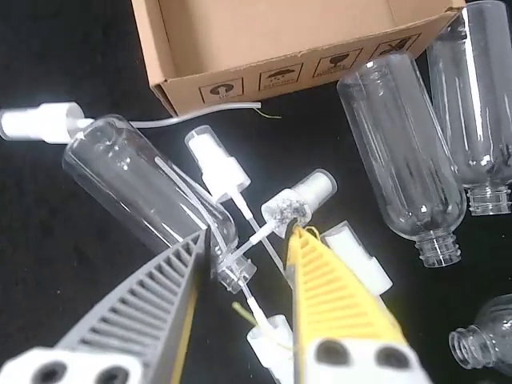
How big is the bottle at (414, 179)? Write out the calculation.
Real span ≈ 11.6 cm
Edges: (371, 62), (445, 265)
Span in pixels = √((445 - 371)² + (265 - 62)²) = 216 px
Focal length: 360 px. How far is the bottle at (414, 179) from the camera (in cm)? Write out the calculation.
Distance from the camera = focal length · real span / span in pixels = 360 · 11.6 / 216 = 19.3 cm
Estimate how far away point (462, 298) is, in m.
0.210
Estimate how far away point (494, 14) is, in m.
0.209
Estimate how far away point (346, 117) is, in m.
0.232
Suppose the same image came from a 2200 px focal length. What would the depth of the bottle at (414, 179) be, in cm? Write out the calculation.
Distance from the camera = focal length · real span / span in pixels = 2200 · 11.6 / 216 = 118.1 cm
